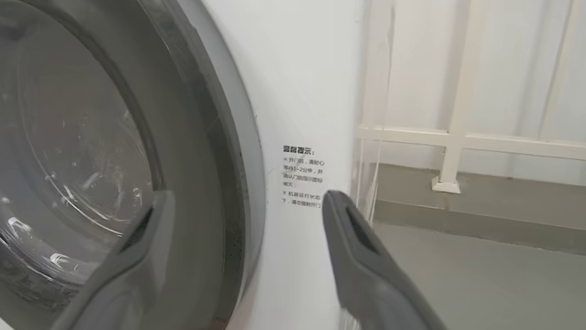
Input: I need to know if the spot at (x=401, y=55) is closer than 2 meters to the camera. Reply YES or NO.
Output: YES.
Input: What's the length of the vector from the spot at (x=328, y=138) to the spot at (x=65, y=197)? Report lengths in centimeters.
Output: My estimate is 35.9 centimeters.
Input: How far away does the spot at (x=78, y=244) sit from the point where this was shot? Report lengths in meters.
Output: I'd estimate 0.437 meters.
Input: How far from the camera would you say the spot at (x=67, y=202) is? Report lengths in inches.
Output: 17.3 inches from the camera.
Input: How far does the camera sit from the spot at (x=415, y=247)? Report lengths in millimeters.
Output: Depth: 1061 millimeters.
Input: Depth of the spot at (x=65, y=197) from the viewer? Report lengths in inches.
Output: The camera is 17.2 inches from the spot at (x=65, y=197).
